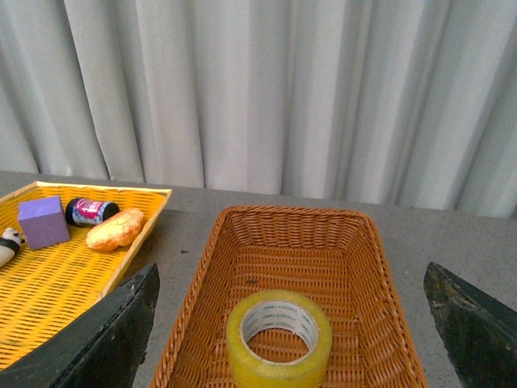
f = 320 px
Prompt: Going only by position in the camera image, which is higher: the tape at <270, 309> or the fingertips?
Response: the fingertips

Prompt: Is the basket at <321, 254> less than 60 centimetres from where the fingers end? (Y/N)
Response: Y

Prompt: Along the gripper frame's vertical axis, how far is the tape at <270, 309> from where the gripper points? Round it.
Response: 23 centimetres down

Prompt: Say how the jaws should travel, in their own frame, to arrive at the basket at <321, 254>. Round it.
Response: 9 centimetres to the right; 26 centimetres down; 32 centimetres forward

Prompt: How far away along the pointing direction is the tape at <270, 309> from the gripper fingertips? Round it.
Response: around 18 centimetres

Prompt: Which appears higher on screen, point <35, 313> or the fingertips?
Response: the fingertips

